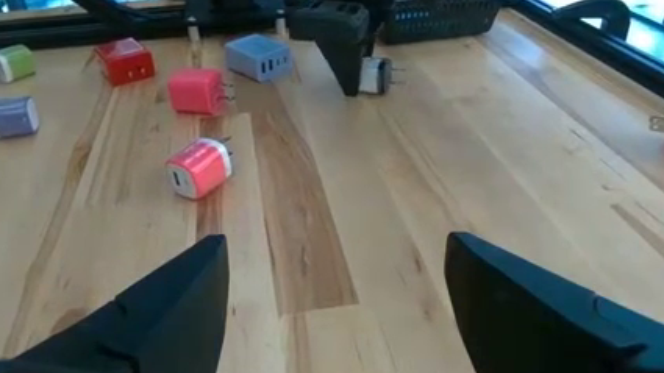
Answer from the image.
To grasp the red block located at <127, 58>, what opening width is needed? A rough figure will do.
49 millimetres
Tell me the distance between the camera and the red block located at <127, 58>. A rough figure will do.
512 millimetres
